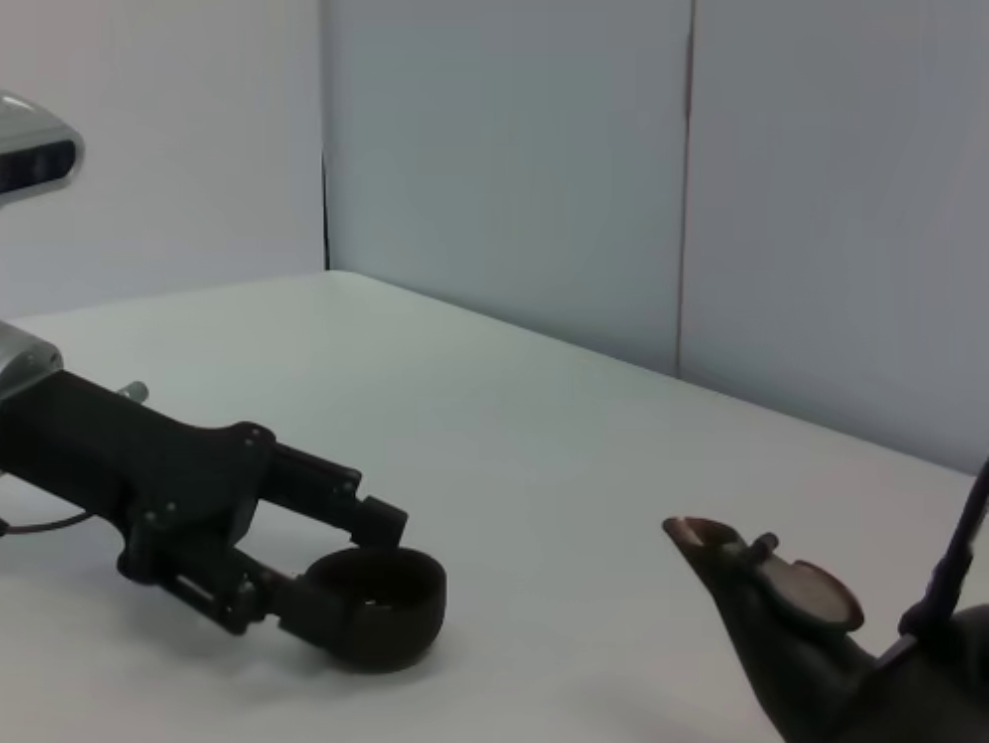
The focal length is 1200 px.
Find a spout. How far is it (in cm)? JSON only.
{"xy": [787, 612], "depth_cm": 24.9}
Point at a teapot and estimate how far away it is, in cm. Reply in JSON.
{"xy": [890, 732], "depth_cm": 22.8}
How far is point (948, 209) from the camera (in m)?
0.568
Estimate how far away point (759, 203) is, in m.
0.657
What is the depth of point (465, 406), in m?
0.682
